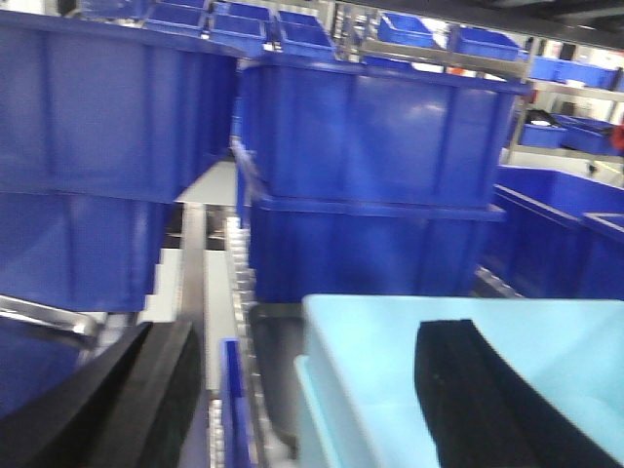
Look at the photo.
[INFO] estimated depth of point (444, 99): 0.618 m
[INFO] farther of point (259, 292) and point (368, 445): point (259, 292)
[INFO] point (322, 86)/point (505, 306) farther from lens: point (322, 86)
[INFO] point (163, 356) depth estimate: 0.101 m
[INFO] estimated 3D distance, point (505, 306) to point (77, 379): 0.395 m
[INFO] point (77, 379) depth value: 0.089 m
